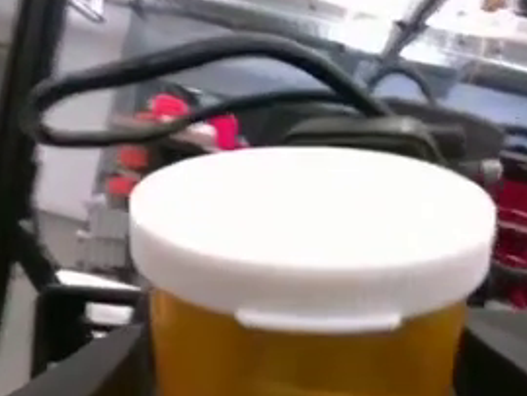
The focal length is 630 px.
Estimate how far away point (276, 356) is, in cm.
7.1
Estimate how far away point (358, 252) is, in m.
0.069
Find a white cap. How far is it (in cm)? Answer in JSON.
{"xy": [305, 238], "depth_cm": 7.2}
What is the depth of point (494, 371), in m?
0.091
